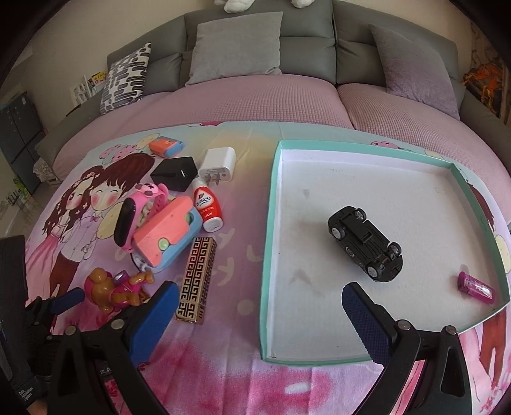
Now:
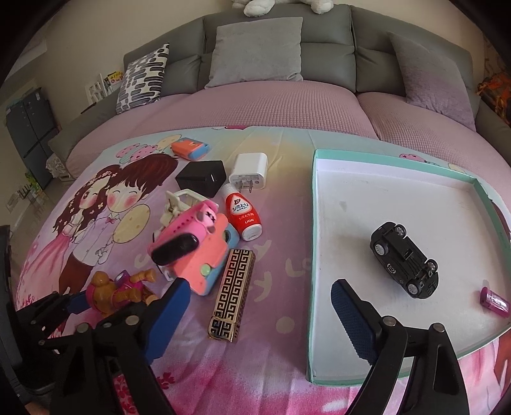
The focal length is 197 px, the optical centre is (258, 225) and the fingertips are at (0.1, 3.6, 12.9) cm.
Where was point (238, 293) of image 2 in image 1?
[200, 276]
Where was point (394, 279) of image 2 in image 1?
[355, 263]
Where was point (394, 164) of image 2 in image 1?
[365, 152]
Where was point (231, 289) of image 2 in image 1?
[194, 273]
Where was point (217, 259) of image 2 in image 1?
[178, 238]
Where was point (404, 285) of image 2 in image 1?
[364, 268]
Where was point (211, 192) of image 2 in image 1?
[182, 187]
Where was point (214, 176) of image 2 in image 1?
[184, 172]
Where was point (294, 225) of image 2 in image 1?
[256, 214]
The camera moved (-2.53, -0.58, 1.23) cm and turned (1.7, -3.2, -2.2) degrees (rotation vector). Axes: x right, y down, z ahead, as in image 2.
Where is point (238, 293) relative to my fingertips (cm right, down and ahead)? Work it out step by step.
In image 1: (200, 276)
Lens distortion: small
Corrected for the turn = (200, 276) rotated by (-1.7, 3.2, 2.2) degrees = (209, 279)
Parallax in x = 209 − 238 = -29 px
Pixels from centre = 209 − 258 = -49 px
Depth = (focal length × move right − pixels from centre × move ahead) ÷ parallax = (197 × (-2.53) − (-49) × 1.23) ÷ (-29) = (-498.41 − (-60.27)) ÷ (-29) = -438.14 ÷ (-29) = 15.1 cm
Right of the camera ≈ -1.7 cm
Down from the camera ≈ 5.5 cm
From the fingertips = (right, down, depth) − fingertips = (-1.7, 5.5, 15.1) − (0.1, 3.6, 12.9) = (-1.8, 1.9, 2.2) cm
Would the fingertips close on that exact spot? no
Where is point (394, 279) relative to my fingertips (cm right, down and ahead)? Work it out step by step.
In image 1: (355, 263)
Lens distortion: too large to triangulate
Depth by eye ≈ 13.3 cm
Right of the camera ≈ 11.5 cm
Down from the camera ≈ 4.6 cm
From the fingertips = (right, down, depth) − fingertips = (11.5, 4.6, 13.3) − (0.1, 3.6, 12.9) = (11.4, 1.0, 0.4) cm
Would the fingertips close on that exact spot? no
